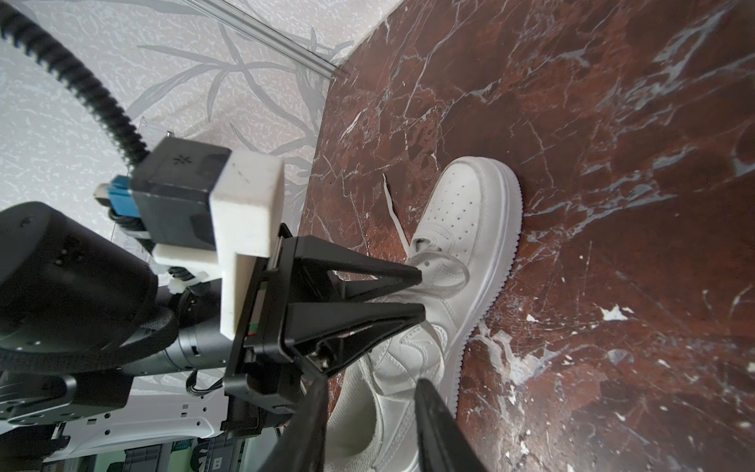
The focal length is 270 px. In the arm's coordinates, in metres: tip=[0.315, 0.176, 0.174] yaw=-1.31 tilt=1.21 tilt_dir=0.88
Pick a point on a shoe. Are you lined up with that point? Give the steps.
Shoe: pixel (462, 246)
Where the gripper would land if lowered vertically: (573, 372)
Gap right in the image ≈ -0.029 m
Gap up in the image ≈ 0.082 m
Image right, in the arm's axes = (cos(yaw), sin(yaw)) = (cos(-1.31), sin(-1.31)) = (0.258, -0.966)
Image up, in the arm's axes = (-sin(yaw), cos(yaw)) = (0.966, 0.258)
Move = gap right · image right + gap up · image up = -0.029 · (0.258, -0.966) + 0.082 · (0.966, 0.258) = (0.072, 0.049) m
Target = tip + move = (0.315, 0.176) + (0.072, 0.049) = (0.387, 0.225) m
Length of the move = √(0.072² + 0.049²) = 0.087 m
Lined up (within 0.02 m)? 0.087 ≥ 0.02, so no
